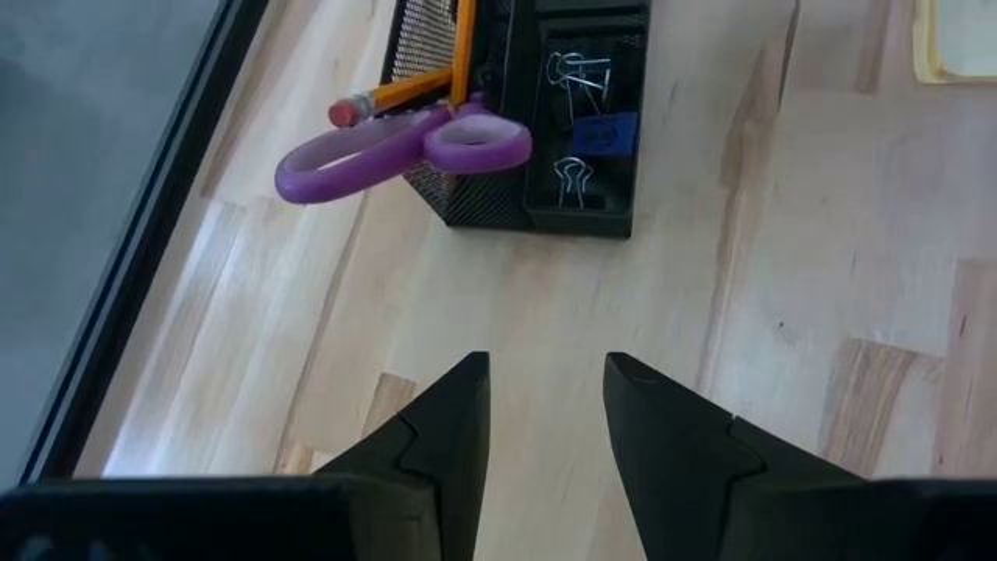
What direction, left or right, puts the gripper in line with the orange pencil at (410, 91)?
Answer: left
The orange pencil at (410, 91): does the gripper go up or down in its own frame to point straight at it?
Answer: up
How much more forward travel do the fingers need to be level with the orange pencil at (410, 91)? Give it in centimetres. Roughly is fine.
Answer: 13
